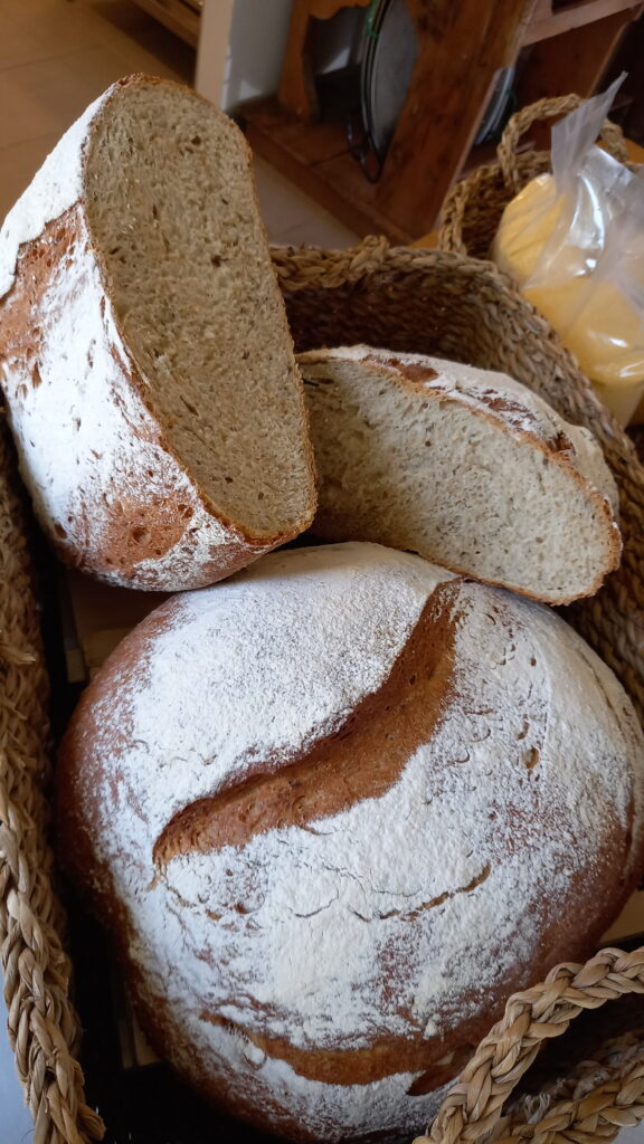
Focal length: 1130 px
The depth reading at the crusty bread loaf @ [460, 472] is six hundred seven millimetres.
